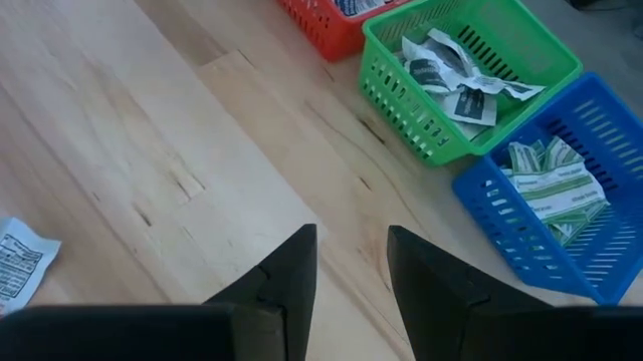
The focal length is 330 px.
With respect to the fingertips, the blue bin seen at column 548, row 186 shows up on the right side of the frame.
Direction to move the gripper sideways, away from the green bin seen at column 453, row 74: left.
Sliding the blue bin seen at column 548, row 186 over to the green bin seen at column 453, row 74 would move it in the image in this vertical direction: up.
